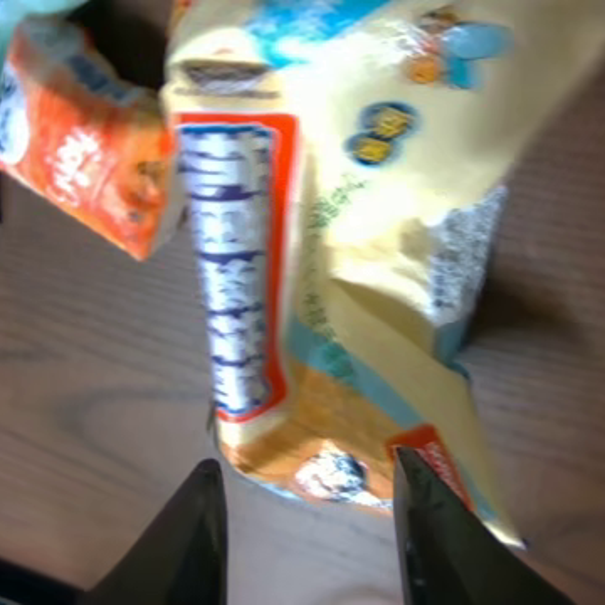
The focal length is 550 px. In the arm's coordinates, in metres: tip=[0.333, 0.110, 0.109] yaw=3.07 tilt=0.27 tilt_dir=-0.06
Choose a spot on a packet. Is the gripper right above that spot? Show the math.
Packet: pixel (73, 135)
Where the gripper would land: (368, 303)
Error right in the picture ≈ -0.094 m
Error up in the picture ≈ 0.047 m
Picture right, in the arm's axes = (cos(yaw), sin(yaw)) = (cos(3.07), sin(3.07)) = (-0.997, 0.072)
Picture up, in the arm's axes = (-sin(yaw), cos(yaw)) = (-0.072, -0.997)
Move = error right · picture right + error up · picture up = -0.094 · (-0.997, 0.072) + 0.047 · (-0.072, -0.997) = (0.090, -0.054) m
Goal = tip + move = (0.333, 0.110) + (0.090, -0.054) = (0.423, 0.056) m
Length of the move = √(0.090² + (-0.054)²) = 0.105 m
Lined up (within 0.02 m)? 0.105 ≥ 0.02, so no
